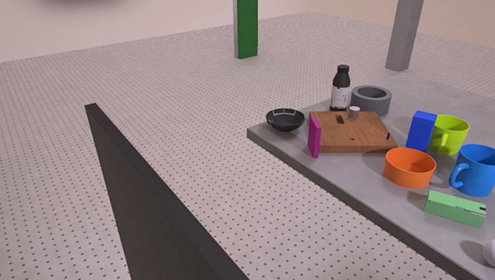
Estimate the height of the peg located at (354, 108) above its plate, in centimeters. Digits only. 2
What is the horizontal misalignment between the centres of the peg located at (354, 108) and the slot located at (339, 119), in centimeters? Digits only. 4
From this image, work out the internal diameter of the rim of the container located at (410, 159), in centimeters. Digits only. 9
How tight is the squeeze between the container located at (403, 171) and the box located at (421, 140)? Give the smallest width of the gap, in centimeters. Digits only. 3
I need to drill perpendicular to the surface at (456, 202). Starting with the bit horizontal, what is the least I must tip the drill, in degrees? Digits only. 90
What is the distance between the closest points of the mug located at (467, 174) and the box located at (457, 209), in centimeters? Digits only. 3
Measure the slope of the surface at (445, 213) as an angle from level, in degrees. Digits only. 90
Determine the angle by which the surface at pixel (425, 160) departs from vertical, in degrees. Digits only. 2
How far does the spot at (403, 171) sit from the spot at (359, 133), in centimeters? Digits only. 17
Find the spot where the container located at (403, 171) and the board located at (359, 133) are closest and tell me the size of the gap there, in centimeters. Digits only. 4
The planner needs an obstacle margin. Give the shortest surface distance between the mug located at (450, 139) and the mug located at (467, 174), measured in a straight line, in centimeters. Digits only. 4
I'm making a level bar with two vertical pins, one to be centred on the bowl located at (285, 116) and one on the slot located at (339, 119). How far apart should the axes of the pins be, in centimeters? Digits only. 14
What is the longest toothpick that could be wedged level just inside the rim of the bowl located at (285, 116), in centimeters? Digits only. 9
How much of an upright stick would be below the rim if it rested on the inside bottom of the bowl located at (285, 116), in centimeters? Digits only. 3
